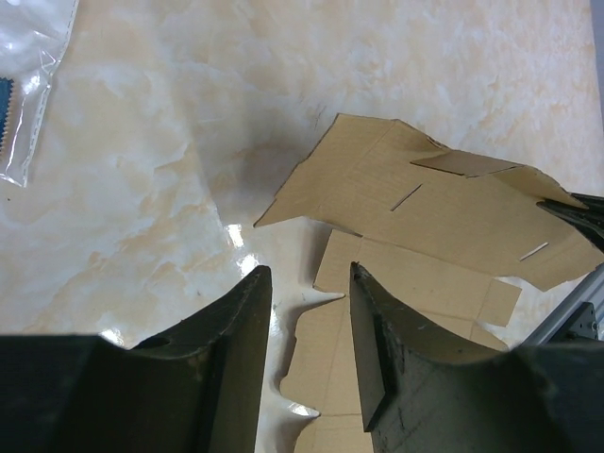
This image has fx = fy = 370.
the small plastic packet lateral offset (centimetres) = left 13.1
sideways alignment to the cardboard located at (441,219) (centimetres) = right 10.7
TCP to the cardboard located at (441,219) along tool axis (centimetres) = 11.7
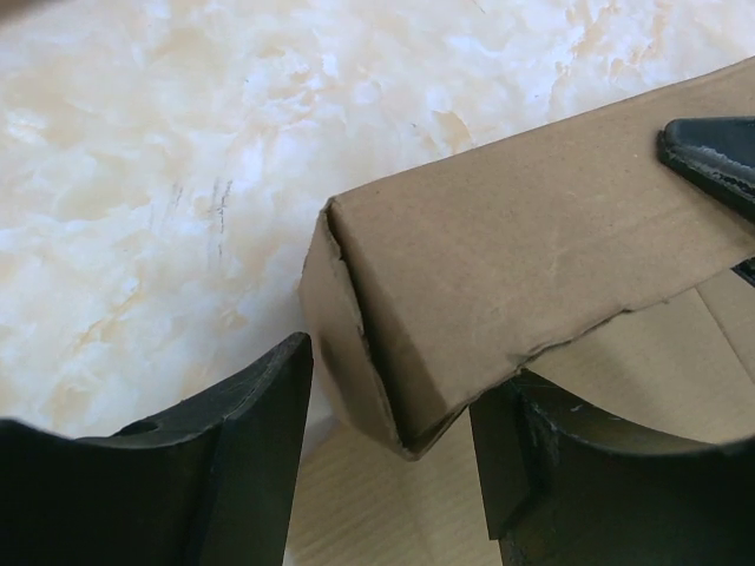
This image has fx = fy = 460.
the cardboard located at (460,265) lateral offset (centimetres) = right 1.5
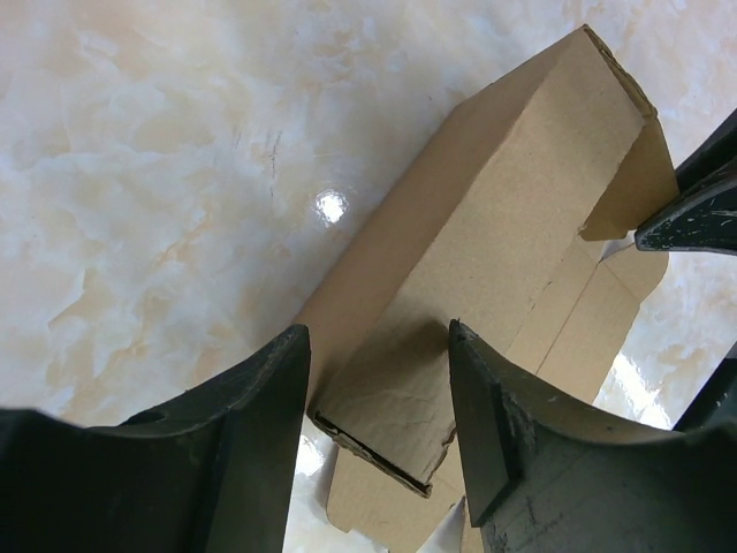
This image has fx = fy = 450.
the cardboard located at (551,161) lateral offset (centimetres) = right 6.5
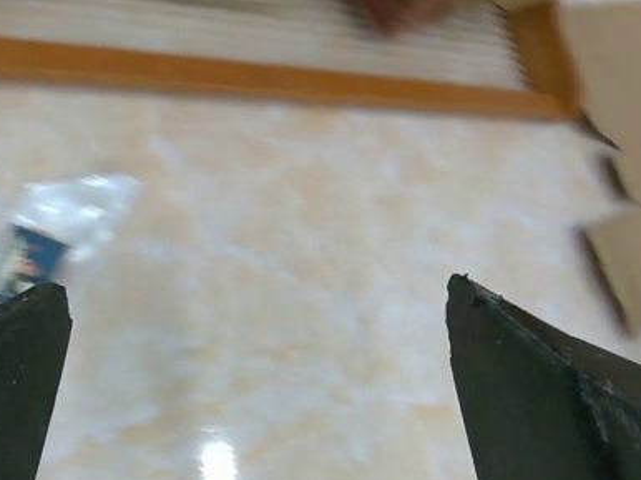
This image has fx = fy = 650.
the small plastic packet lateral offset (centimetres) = left 9.4
